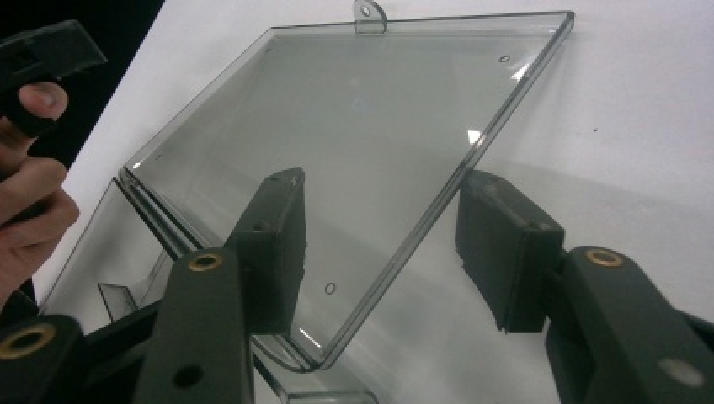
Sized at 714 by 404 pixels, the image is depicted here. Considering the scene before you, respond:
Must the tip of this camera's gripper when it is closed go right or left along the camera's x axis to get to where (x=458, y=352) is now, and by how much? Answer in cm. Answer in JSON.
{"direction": "right", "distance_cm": 2.0}

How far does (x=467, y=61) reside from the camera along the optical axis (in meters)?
0.134

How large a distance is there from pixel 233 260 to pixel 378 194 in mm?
76

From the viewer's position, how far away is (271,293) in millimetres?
73

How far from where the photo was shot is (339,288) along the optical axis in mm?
129

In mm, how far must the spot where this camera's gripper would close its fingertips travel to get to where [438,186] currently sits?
20

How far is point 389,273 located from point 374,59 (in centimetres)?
10.1

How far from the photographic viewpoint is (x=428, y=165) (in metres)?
0.129

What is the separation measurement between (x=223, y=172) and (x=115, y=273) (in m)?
0.127

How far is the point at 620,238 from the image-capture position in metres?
0.088

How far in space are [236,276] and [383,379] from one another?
0.228ft

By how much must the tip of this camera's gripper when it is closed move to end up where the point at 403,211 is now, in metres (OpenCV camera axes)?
(0.008, -0.003, 0.016)

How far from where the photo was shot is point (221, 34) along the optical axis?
0.292 m

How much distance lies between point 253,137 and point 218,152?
3.2 cm

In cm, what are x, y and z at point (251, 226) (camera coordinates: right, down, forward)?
(-2.1, 0.5, 7.3)

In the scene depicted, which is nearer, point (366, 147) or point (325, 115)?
point (366, 147)

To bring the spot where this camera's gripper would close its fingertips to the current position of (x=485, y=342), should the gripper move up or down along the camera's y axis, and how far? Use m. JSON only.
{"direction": "down", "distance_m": 0.032}

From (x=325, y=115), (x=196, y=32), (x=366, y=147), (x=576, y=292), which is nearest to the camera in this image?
(x=576, y=292)

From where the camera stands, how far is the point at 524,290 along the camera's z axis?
7.3 centimetres

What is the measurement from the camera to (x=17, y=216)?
0.220m

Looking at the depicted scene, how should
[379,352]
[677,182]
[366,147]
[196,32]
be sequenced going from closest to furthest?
[677,182] < [379,352] < [366,147] < [196,32]

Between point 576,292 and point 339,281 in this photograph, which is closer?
point 576,292

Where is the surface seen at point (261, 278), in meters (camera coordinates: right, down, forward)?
(-0.019, 0.015, 0.072)

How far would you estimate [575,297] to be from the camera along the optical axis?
2.47 inches

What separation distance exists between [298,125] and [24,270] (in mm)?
217

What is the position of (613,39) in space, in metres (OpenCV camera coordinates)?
(0.074, -0.047, 0.104)

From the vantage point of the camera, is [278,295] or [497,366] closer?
[278,295]
